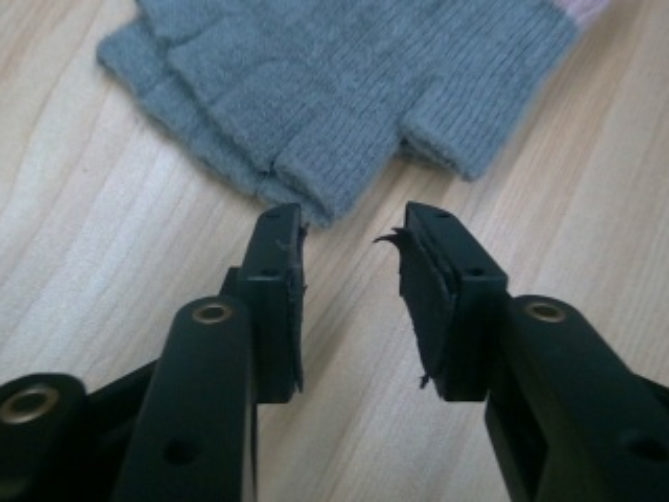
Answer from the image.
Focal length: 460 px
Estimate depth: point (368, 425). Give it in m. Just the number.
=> 0.129
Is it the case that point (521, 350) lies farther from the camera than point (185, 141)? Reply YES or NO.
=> NO
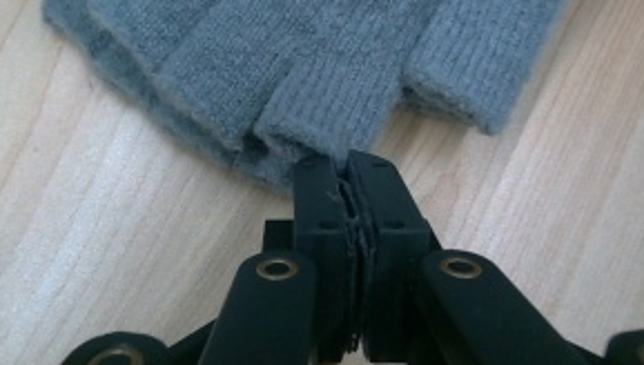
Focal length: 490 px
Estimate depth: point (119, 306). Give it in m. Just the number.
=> 0.116
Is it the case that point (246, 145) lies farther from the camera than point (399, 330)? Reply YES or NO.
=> YES
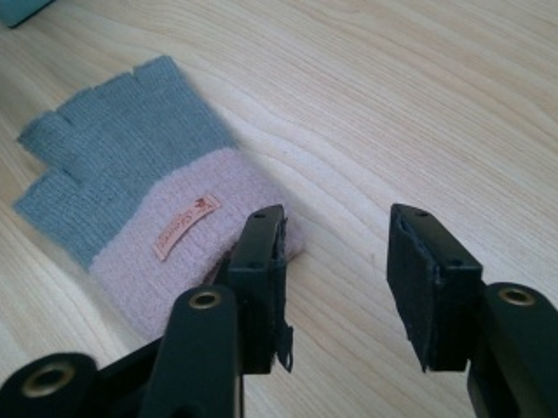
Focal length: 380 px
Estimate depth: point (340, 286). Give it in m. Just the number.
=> 0.178
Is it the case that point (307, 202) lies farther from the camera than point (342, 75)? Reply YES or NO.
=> NO
